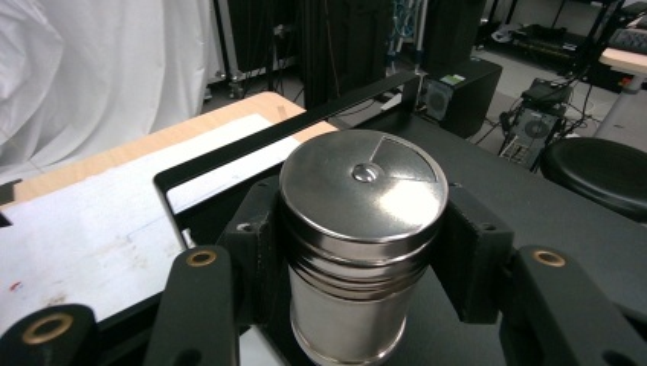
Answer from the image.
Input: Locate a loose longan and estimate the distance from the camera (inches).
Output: Not visible
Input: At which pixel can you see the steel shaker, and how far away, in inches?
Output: (362,244), 2.6 in
